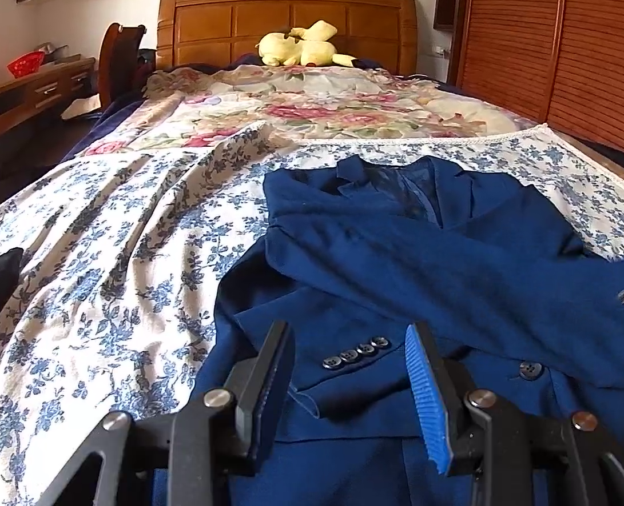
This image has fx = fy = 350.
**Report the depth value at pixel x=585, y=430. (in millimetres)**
55 mm.

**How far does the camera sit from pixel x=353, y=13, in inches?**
62.9 in.

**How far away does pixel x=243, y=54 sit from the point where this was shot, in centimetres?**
159.2 cm.

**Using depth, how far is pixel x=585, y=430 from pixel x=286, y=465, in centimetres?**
16.1 cm.

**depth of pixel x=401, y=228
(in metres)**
0.390 m.

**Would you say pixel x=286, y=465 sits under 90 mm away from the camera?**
No.

